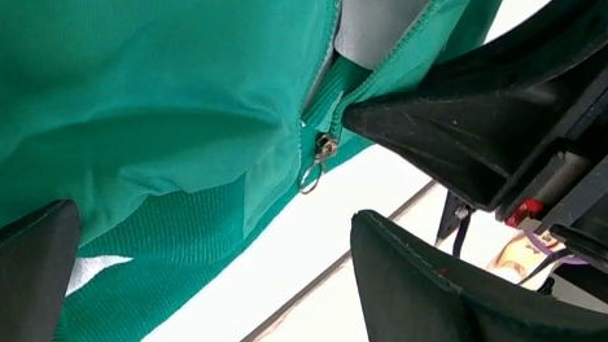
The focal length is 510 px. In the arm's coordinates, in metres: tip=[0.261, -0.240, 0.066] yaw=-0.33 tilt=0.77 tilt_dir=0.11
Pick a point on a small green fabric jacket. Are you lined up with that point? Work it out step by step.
Small green fabric jacket: at (92, 25)
Where the gripper would land, going straight down: (164, 179)
Offset right in the picture ≈ -0.011 m
Offset up in the picture ≈ 0.049 m
Picture right, in the arm's axes = (cos(yaw), sin(yaw)) = (cos(-0.33), sin(-0.33)) = (0.946, -0.324)
Picture up, in the arm's axes = (-sin(yaw), cos(yaw)) = (0.324, 0.946)
Move = offset right × picture right + offset up × picture up = -0.011 × (0.946, -0.324) + 0.049 × (0.324, 0.946) = (0.005, 0.050) m
New position = tip + move = (0.261, -0.240) + (0.005, 0.050) = (0.266, -0.190) m
Distance to move = √(0.005² + 0.050²) = 0.050 m
Lined up (within 0.02 m)? 0.050 ≥ 0.02, so no
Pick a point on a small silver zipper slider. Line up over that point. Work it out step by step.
Small silver zipper slider: at (326, 144)
Where the gripper would land, going straight down: (164, 179)
Offset right in the picture ≈ 0.113 m
Offset up in the picture ≈ -0.044 m (as if seen from straight overhead; perspective puts the point's pixel above the landing spot)
Picture right, in the arm's axes = (cos(yaw), sin(yaw)) = (cos(-0.33), sin(-0.33)) = (0.946, -0.324)
Picture up, in the arm's axes = (-sin(yaw), cos(yaw)) = (0.324, 0.946)
Move = offset right × picture right + offset up × picture up = 0.113 × (0.946, -0.324) + (-0.044) × (0.324, 0.946) = (0.093, -0.078) m
New position = tip + move = (0.261, -0.240) + (0.093, -0.078) = (0.354, -0.318) m
Distance to move = √(0.093² + (-0.078)²) = 0.121 m
Lined up to begin with (within 0.02 m)? 0.121 ≥ 0.02, so no
